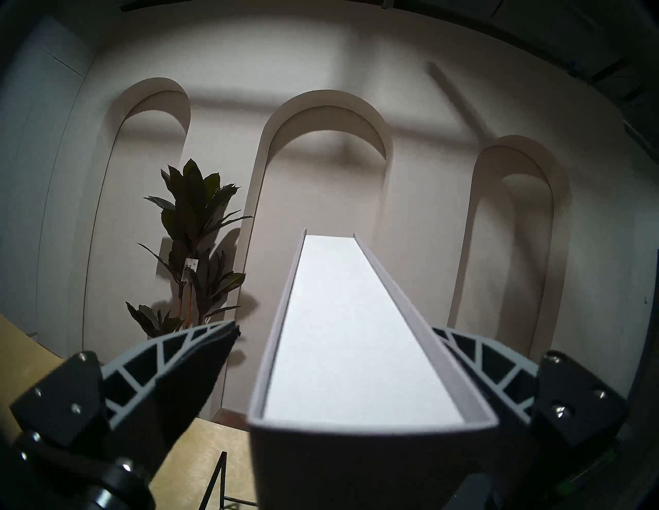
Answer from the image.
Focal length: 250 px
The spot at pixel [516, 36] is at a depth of 146 cm.
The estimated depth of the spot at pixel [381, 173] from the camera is 163 cm.
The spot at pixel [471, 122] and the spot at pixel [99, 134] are 259 cm apart.
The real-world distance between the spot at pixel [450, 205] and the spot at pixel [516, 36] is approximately 164 cm.
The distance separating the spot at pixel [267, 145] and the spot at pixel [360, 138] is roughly 62 cm.
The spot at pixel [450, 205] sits 143 cm from the camera.
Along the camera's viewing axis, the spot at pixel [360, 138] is 164 cm out.
